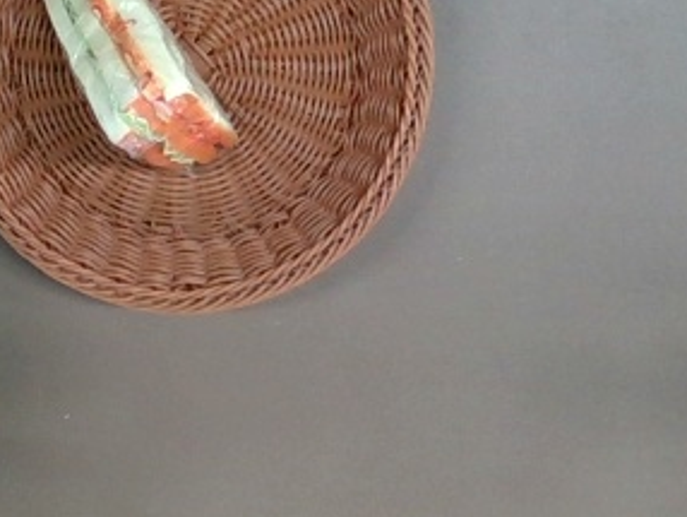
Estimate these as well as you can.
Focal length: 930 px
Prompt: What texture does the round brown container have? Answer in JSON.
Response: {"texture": "woven"}

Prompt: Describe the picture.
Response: A round brown wicker basket holding a pale green and orange packaged item sits on a plain grey surface.

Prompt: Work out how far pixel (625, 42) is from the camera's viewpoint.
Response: 620 mm.

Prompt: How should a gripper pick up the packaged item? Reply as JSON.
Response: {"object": "packaged item", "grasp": "across its narrow width, near the middle", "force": "gentle, to avoid crushing or tearing the wrapper"}

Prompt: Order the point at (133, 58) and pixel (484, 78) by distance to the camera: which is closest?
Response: The point at (133, 58).

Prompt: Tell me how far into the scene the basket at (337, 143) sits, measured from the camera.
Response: 593 mm.

